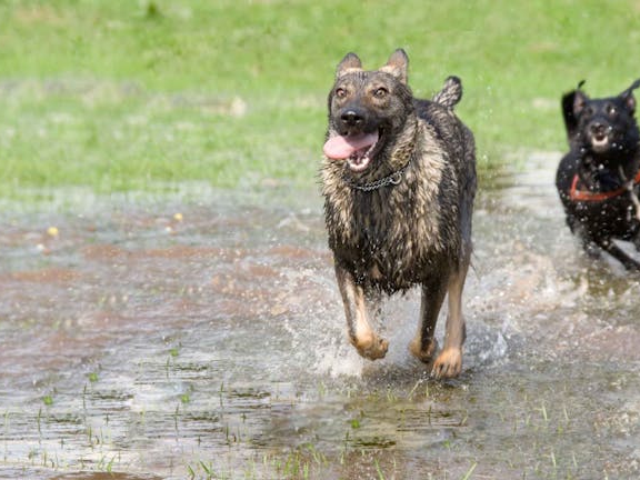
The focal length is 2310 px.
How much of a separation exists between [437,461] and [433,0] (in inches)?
1812

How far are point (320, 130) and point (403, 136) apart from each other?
22.2 m

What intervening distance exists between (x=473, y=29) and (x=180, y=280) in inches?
1382

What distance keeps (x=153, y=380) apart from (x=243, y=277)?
196 inches

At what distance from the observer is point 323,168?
1217 centimetres

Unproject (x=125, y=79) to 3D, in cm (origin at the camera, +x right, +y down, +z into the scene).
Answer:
(-377, -310, 4467)

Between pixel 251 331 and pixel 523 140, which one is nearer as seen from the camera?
pixel 251 331

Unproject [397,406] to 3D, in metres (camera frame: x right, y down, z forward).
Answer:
(0.38, 0.82, 11.38)

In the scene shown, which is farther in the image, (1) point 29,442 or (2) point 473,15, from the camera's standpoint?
(2) point 473,15

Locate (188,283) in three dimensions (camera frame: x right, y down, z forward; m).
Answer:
(-0.97, 0.32, 17.04)

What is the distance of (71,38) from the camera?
169ft

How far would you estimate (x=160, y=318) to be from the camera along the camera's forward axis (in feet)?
49.9

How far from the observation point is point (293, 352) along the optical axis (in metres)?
13.6

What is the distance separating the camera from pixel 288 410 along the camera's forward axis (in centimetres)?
1131

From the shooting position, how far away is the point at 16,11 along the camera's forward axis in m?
54.2

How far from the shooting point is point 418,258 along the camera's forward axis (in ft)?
39.3

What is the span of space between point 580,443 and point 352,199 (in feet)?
8.09

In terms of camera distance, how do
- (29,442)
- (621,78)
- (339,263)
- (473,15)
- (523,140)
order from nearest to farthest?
1. (29,442)
2. (339,263)
3. (523,140)
4. (621,78)
5. (473,15)

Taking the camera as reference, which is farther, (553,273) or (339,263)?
(553,273)

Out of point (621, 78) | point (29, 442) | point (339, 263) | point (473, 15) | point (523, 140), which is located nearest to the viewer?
point (29, 442)

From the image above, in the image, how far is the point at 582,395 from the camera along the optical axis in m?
11.5

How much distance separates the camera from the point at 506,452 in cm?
976

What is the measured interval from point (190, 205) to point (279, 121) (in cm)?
1245
